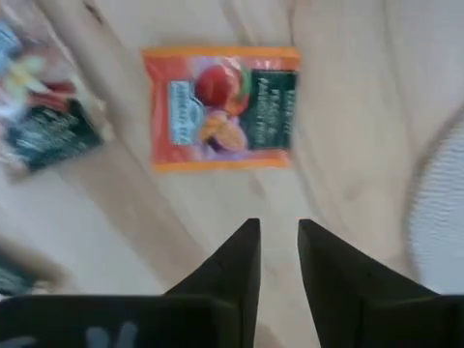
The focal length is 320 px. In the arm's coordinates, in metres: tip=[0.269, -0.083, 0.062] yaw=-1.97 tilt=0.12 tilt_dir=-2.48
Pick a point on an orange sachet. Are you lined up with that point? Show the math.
Orange sachet: pixel (220, 107)
Where the gripper would land: (255, 155)
Offset right in the image ~ -0.018 m
Offset up in the image ~ 0.027 m
Image right, in the arm's axes = (cos(yaw), sin(yaw)) = (cos(-1.97), sin(-1.97)) = (-0.389, -0.921)
Image up, in the arm's axes = (-sin(yaw), cos(yaw)) = (0.921, -0.389)
Move = offset right * image right + offset up * image up = -0.018 * (-0.389, -0.921) + 0.027 * (0.921, -0.389) = (0.032, 0.006) m
Goal = tip + move = (0.269, -0.083) + (0.032, 0.006) = (0.301, -0.077) m
Length of the move = sqrt(0.032**2 + 0.006**2) = 0.033 m
Lined up (within 0.02 m)? 0.033 >= 0.02, so no
